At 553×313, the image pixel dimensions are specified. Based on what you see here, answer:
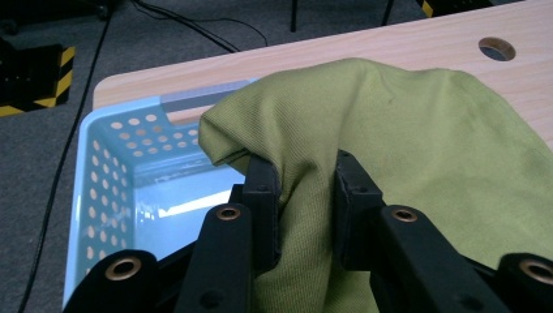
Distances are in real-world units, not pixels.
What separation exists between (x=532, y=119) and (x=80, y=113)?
141.6cm

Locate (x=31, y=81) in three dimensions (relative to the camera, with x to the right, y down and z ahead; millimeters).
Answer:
(-1074, -329, 1226)

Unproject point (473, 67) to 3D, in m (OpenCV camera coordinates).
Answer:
(0.272, -0.123, 0.386)

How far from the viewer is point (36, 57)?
4.251ft

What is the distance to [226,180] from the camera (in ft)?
0.981

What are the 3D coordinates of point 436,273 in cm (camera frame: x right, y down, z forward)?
(3.0, 2.2, 5.2)

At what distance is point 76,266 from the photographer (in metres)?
0.186

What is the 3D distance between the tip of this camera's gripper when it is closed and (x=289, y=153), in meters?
0.029

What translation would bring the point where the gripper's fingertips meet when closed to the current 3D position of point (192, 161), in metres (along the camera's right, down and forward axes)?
(-0.101, -0.001, 0.195)

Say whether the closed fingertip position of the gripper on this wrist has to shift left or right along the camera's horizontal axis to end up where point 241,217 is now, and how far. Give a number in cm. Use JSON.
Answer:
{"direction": "left", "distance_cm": 1.8}

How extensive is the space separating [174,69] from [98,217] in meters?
0.227

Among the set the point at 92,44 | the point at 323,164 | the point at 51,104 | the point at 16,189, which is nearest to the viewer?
the point at 323,164

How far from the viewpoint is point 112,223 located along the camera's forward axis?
0.240 metres

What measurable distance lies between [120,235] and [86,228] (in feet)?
0.153

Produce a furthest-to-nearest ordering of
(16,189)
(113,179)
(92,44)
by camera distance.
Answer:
(92,44) > (16,189) > (113,179)

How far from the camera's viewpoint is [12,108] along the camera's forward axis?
1178 mm

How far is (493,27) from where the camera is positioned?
42.7cm

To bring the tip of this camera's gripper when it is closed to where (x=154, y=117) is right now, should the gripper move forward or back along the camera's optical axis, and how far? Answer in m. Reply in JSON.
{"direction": "forward", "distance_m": 0.144}

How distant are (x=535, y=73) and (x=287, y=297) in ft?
1.603

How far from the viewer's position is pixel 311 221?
3.16 inches

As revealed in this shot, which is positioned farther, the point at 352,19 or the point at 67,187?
the point at 352,19

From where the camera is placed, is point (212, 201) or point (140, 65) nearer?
point (212, 201)

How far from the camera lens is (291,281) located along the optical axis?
7.5cm

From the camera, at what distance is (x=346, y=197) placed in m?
0.077

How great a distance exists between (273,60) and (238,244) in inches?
14.16

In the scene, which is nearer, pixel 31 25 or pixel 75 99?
pixel 75 99

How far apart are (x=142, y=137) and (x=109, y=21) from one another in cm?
153.9
